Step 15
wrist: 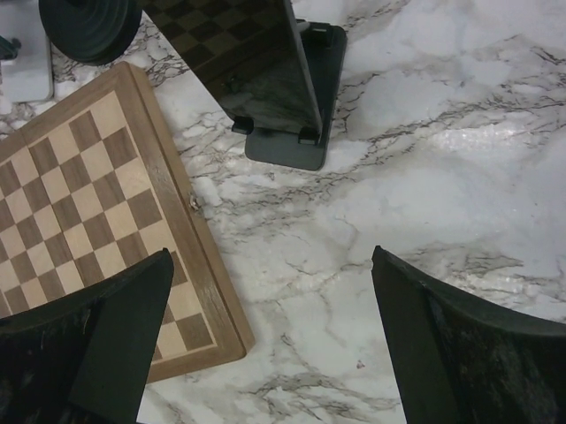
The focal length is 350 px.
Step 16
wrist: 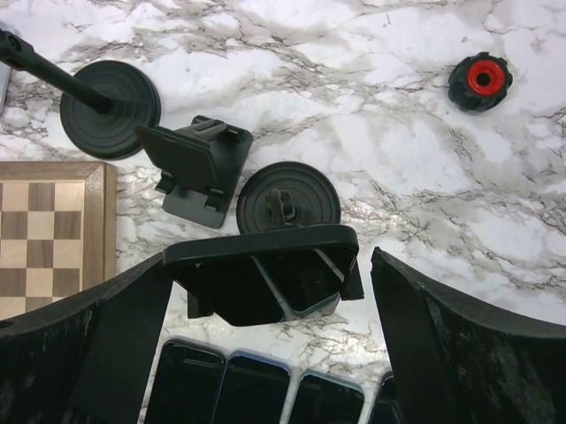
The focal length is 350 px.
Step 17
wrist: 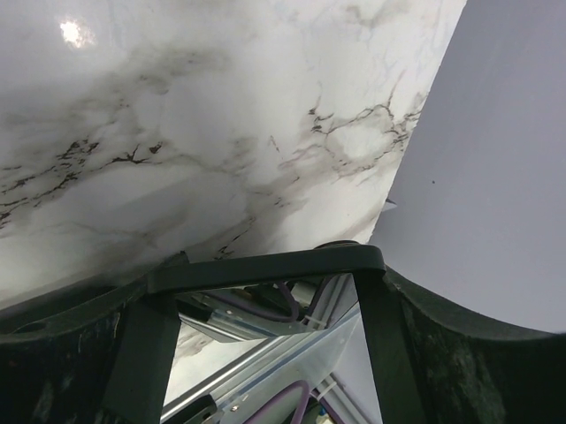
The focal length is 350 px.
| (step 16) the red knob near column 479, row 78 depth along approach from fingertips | 25.3 cm |
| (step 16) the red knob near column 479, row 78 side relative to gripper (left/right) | right |
